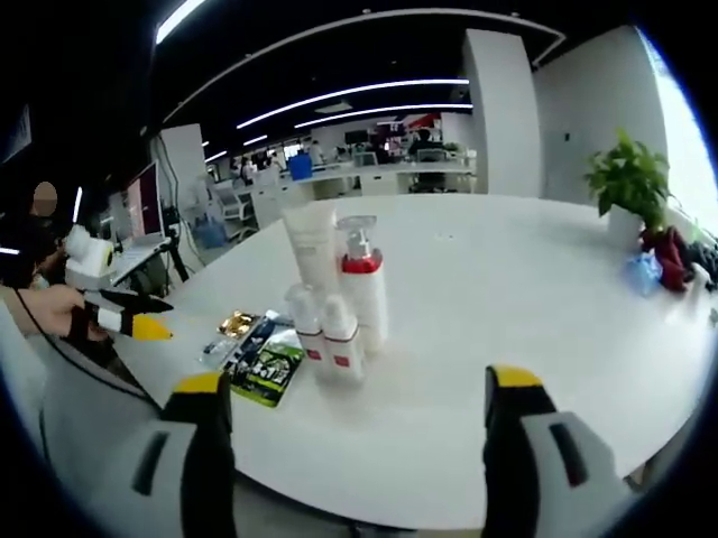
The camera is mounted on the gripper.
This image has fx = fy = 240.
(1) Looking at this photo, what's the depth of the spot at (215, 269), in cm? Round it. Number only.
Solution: 61
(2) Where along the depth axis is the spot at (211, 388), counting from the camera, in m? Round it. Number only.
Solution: 0.08
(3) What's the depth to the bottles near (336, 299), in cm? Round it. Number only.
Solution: 20
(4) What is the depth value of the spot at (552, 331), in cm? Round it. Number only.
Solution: 24
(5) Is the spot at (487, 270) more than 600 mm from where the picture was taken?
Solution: no
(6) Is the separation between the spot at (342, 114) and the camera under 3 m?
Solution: no
